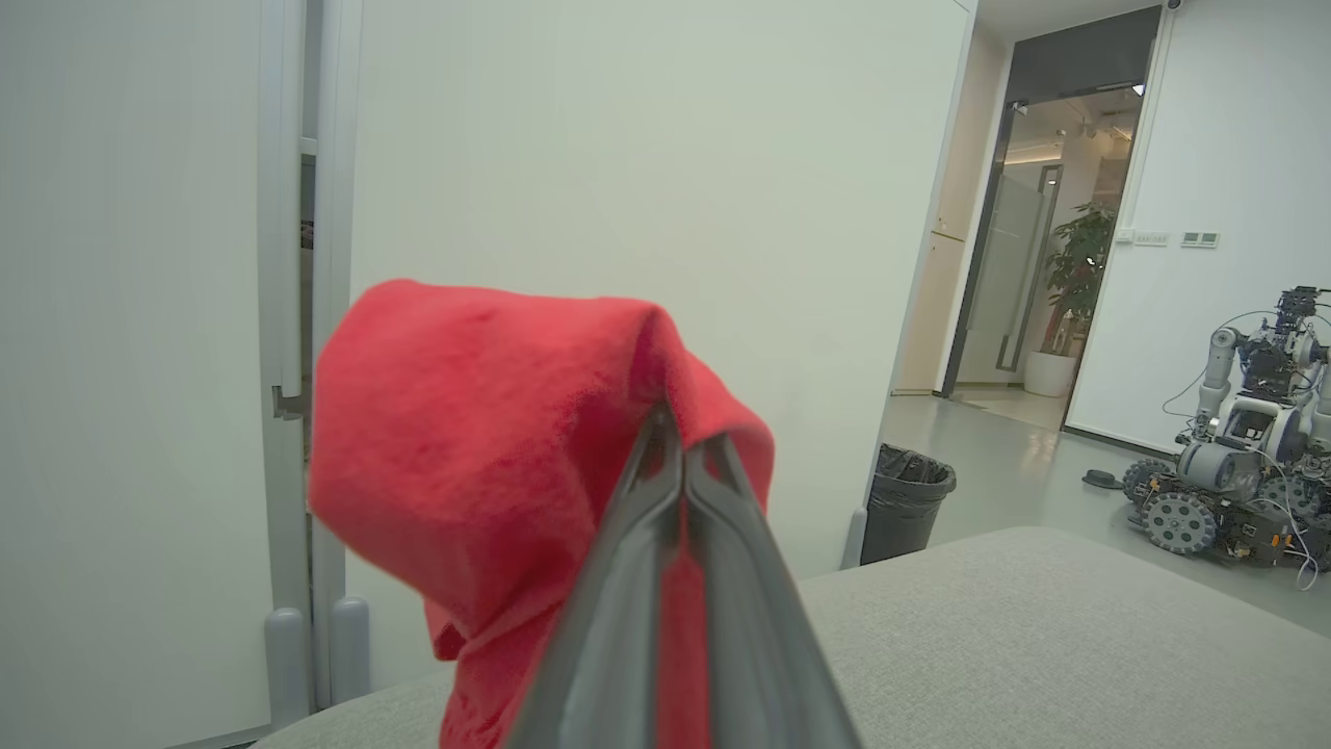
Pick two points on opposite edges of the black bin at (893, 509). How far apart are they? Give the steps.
True size ≈ 16.1 cm
Edges: (867, 503), (935, 519)
Size in the image = √((935 − 867)² + (519 − 503)²) = 70 px
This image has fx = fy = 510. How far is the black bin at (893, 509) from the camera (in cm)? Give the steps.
Depth = focal length × true size / size in the image = 510 × 16.1 / 70 = 117.3 cm
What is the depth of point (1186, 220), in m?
2.771
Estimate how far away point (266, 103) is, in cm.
48.7
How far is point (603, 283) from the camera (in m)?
0.702
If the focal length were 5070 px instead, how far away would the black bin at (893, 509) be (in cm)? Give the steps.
Depth = focal length × true size / size in the image = 5070 × 16.1 / 70 = 1166.1 cm
